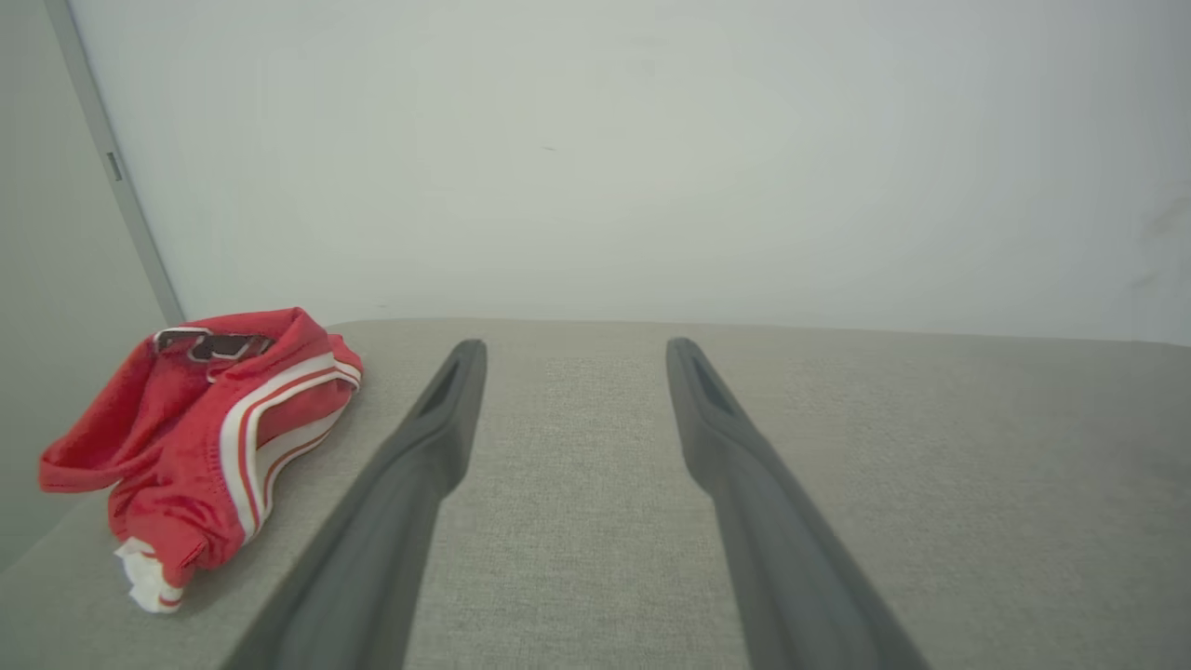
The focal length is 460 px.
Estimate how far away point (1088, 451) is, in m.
0.302
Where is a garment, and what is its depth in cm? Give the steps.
Location: (225, 396)
Opposite edges: (114, 534), (306, 314)
Span in pixels = √((306 - 114)² + (534 - 314)²) = 292 px
Real span ≈ 15.6 cm
Distance from the camera = focal length × real span / span in pixels = 460 × 15.6 / 292 = 24.6 cm
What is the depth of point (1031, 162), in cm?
55.4
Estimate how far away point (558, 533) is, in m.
0.247
